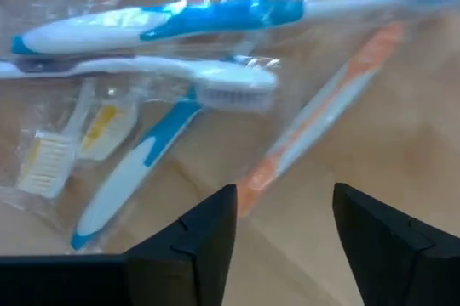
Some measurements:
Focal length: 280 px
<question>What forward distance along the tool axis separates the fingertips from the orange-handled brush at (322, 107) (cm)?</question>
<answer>Roughly 2.2 cm ahead of the tips.</answer>
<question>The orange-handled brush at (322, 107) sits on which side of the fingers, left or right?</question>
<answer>I'd say right.</answer>
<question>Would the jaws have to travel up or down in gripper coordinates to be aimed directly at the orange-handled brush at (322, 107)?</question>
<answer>The gripper should go up.</answer>
